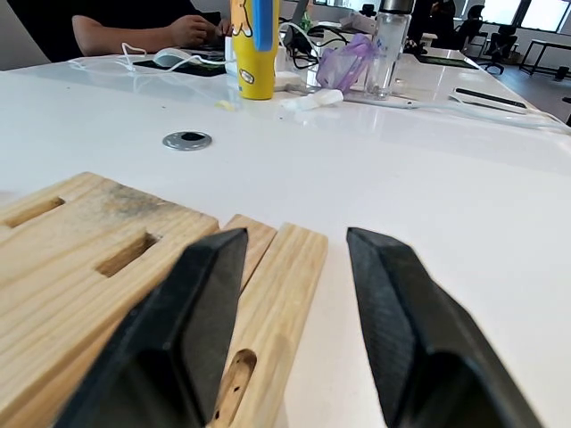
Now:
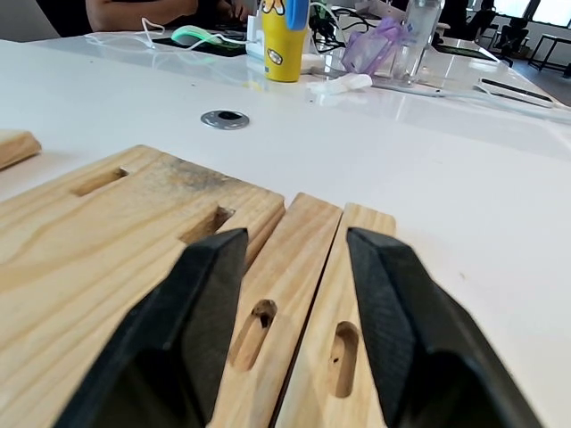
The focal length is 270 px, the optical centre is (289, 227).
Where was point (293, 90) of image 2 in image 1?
[264, 108]
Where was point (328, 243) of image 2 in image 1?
[252, 266]
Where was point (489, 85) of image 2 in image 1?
[462, 94]
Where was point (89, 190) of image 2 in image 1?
[23, 221]
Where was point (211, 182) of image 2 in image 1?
[146, 207]
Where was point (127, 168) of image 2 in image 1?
[65, 197]
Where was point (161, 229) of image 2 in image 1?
[80, 259]
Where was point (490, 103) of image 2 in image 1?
[462, 113]
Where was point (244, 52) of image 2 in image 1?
[223, 71]
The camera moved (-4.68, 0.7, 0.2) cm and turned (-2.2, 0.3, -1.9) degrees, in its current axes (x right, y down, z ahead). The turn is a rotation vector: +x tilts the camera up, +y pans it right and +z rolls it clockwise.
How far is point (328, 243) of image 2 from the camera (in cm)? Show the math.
Same point in image 1: (252, 266)
Lens distortion: small
With the camera's turn undone = (252, 266) rotated by (2.2, -0.3, 1.9) degrees = (250, 254)
Parallax in x = 250 - 328 = -78 px
Pixels from centre = 250 - 289 = -39 px
Depth = (focal length * move right - pixels from centre * move ahead) / parallax = (270 * (-4.68) - (-39) * 0.2) / (-78) = (-1263.6 - (-7.8)) / (-78) = -1255.8 / (-78) = 16.1 cm
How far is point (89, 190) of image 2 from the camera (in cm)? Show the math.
Same point in image 1: (23, 221)
Lens distortion: small
With the camera's turn undone = (23, 221) rotated by (2.2, -0.3, 1.9) degrees = (20, 202)
Parallax in x = 20 - 89 = -69 px
Pixels from centre = 20 - 289 = -269 px
Depth = (focal length * move right - pixels from centre * move ahead) / parallax = (270 * (-4.68) - (-269) * 0.2) / (-69) = (-1263.6 - (-53.8)) / (-69) = -1209.8 / (-69) = 17.5 cm
